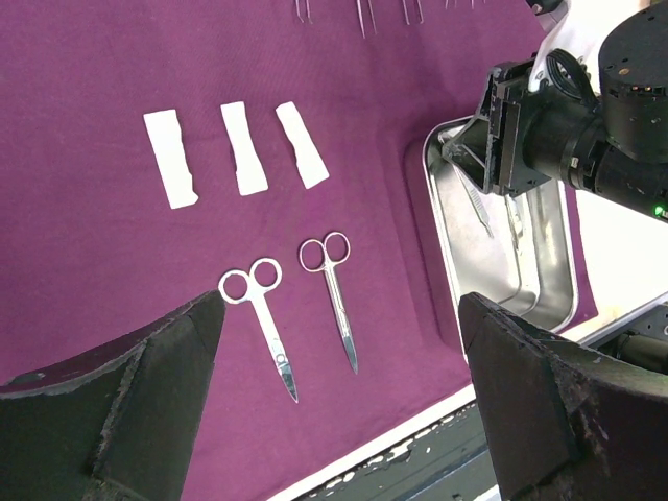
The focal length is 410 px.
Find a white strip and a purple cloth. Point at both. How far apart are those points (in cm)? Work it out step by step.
White strip: at (163, 127), depth ≈ 30.0 cm
Purple cloth: at (100, 260), depth ≈ 29.6 cm
Gap across the image ≈ 10.8 cm
Depth gap = 30.0 - 29.6 = 0.4 cm
Distance = sqrt(gap across the image^2 + depth gap^2) = sqrt(10.8^2 + 0.4^2) = 10.8 cm
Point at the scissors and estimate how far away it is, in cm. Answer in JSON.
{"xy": [256, 291], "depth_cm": 34.4}
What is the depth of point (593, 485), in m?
0.07
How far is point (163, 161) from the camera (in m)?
0.30
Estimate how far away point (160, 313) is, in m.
0.32
